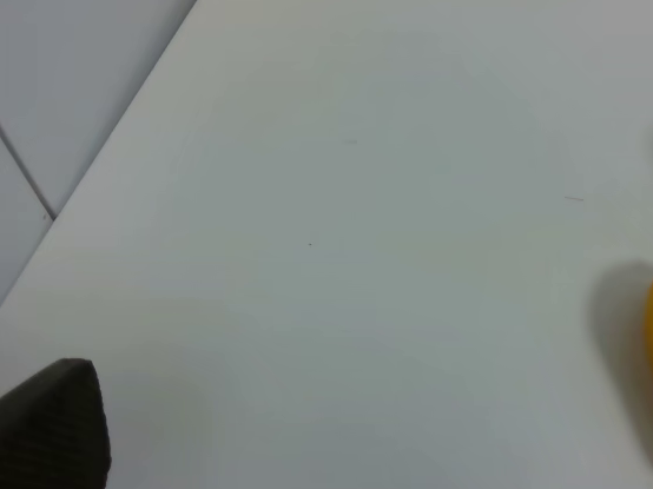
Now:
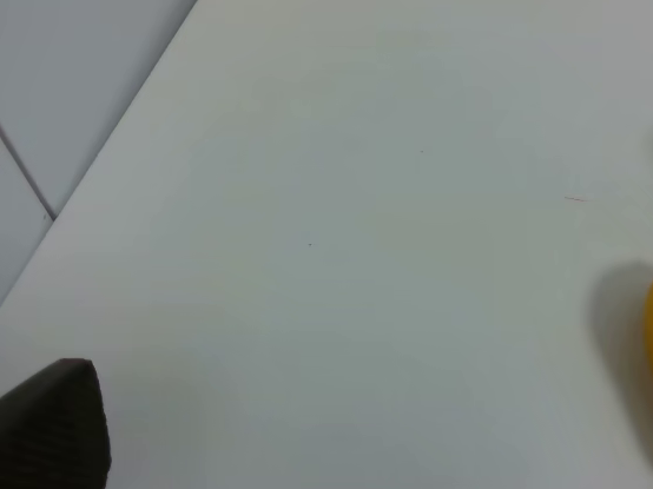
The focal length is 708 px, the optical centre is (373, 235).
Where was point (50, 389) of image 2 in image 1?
on the gripper
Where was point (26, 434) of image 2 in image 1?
on the gripper
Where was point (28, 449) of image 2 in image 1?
on the gripper
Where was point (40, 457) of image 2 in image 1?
on the gripper
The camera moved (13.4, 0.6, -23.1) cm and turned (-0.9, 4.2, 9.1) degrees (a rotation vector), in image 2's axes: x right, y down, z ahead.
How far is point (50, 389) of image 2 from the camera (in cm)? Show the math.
Match in image 1: it moves with the camera, so can't triangulate
Depth by eye ≈ 10.2 cm
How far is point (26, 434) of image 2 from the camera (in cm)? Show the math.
Match in image 1: it moves with the camera, so can't triangulate
Depth by eye ≈ 9.3 cm
